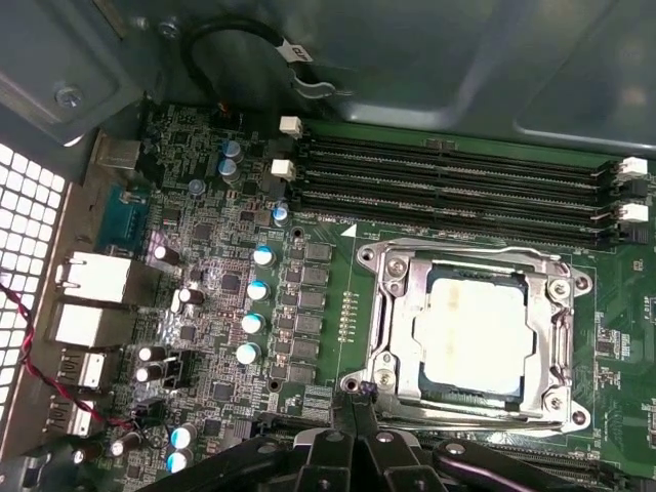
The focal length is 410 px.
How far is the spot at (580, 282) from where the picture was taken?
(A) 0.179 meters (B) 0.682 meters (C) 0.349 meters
A
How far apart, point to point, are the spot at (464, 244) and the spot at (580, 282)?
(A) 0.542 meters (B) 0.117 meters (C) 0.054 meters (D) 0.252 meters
C
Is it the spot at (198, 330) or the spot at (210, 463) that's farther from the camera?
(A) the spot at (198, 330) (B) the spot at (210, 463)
A
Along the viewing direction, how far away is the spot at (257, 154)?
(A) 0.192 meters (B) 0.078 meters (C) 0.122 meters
A
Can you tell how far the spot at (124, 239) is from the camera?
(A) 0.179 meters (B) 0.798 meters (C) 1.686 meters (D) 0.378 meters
A
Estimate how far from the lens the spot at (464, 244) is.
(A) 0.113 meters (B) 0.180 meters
B
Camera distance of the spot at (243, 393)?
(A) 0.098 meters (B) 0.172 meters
B
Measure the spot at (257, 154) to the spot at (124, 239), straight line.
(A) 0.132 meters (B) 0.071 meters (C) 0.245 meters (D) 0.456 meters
B
